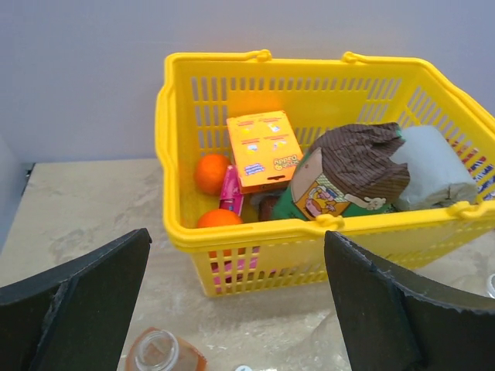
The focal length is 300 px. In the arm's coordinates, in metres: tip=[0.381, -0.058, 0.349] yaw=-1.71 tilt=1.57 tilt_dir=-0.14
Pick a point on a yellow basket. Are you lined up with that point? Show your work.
Yellow basket: pixel (210, 88)
Where the gripper would land if lowered vertically: below the picture
Offset right in the picture ≈ -0.041 m
Offset up in the picture ≈ 0.358 m
Picture right, in the arm's axes = (cos(yaw), sin(yaw)) = (cos(-1.71), sin(-1.71)) = (-0.139, -0.990)
Picture up, in the arm's axes = (-sin(yaw), cos(yaw)) = (0.990, -0.139)
Move = offset right · picture right + offset up · picture up = -0.041 · (-0.139, -0.990) + 0.358 · (0.990, -0.139) = (0.360, -0.009) m
Target = tip + move = (0.381, -0.058) + (0.360, -0.009) = (0.741, -0.067) m
Distance to move = √(0.360² + (-0.009)²) = 0.360 m
Lined up (within 0.02 m)? 0.360 ≥ 0.02, so no
